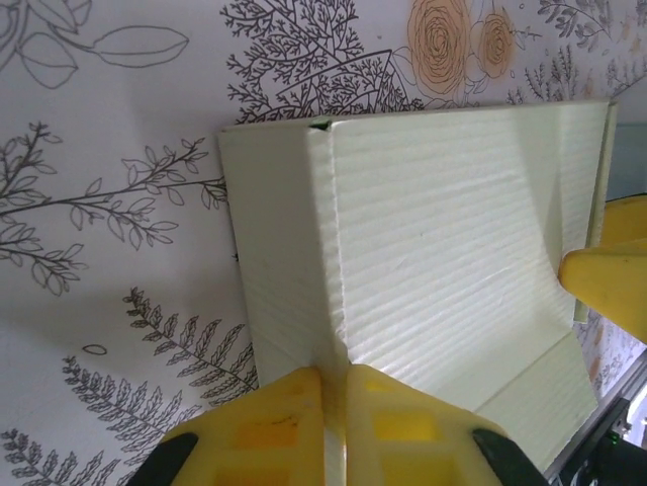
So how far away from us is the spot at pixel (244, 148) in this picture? 9.3 centimeters
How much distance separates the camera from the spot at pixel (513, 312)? 13.9 centimeters
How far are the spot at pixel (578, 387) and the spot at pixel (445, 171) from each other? 13.8 centimeters
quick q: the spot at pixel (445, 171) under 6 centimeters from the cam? no
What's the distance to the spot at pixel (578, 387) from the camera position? 17.5 centimeters
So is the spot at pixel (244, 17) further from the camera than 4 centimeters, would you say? yes
